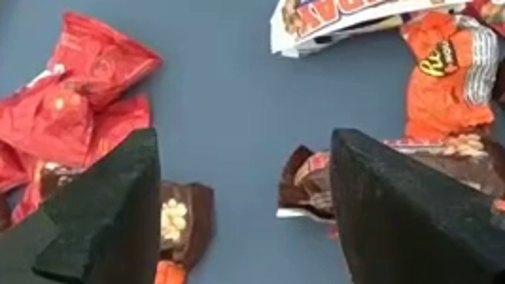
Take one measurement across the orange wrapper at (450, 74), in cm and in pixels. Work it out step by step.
Actual span ≈ 3.4 cm
Opposite edges: (411, 74), (494, 74)
Span in pixels = 494 − 411 = 83 px
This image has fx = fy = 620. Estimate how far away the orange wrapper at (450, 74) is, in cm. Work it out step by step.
Depth = focal length × actual span / span in pixels = 620 × 3.4 / 83 = 25.4 cm
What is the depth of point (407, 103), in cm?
27.0
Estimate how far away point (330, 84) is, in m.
0.31
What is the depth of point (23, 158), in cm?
35.3
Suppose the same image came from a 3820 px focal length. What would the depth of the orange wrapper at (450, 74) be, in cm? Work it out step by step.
Depth = focal length × actual span / span in pixels = 3820 × 3.4 / 83 = 156.5 cm
